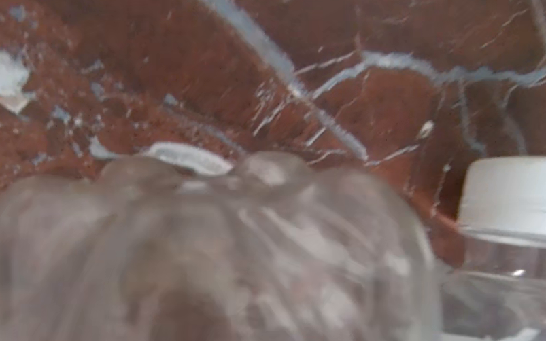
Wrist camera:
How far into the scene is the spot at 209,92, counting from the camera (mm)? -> The spot at 209,92 sits about 125mm away.
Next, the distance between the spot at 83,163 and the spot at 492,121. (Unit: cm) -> About 12cm.
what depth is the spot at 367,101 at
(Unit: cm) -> It's 14cm away.
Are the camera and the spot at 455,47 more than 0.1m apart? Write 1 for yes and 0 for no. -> 1
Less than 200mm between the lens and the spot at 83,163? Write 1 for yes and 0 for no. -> 1
